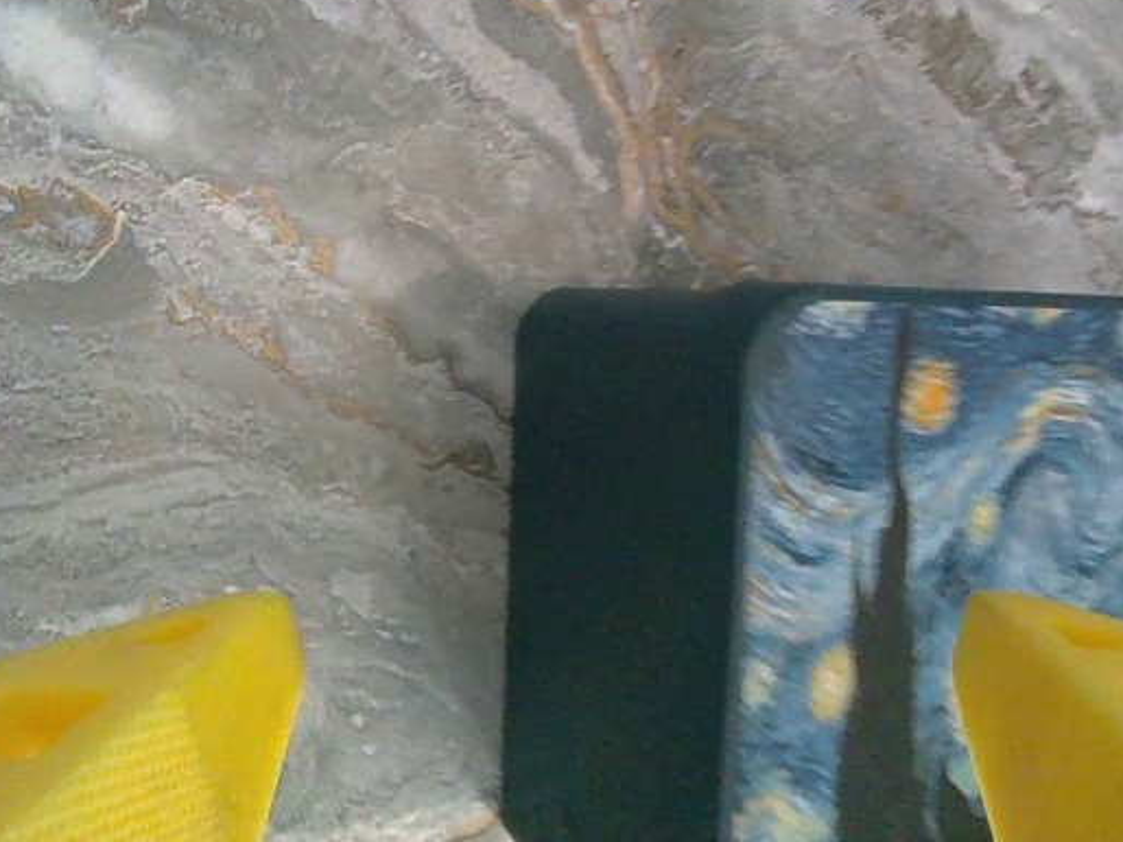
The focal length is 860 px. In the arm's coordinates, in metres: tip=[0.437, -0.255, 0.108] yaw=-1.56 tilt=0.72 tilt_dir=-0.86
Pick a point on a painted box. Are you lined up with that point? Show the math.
Painted box: at (774, 480)
Where the gripper would land if lowered vertically: (372, 496)
Offset right in the image ~ 0.033 m
Offset up in the image ~ 0.012 m
Image right, in the arm's axes = (cos(yaw), sin(yaw)) = (cos(-1.56), sin(-1.56)) = (0.011, -1.000)
Image up, in the arm's axes = (-sin(yaw), cos(yaw)) = (1.000, 0.011)
Move = offset right * image right + offset up * image up = 0.033 * (0.011, -1.000) + 0.012 * (1.000, 0.011) = (0.012, -0.033) m
Goal = tip + move = (0.437, -0.255) + (0.012, -0.033) = (0.449, -0.288) m
Length of the move = sqrt(0.012**2 + (-0.033)**2) = 0.035 m
Lined up (within 0.02 m)? 0.035 >= 0.02, so no
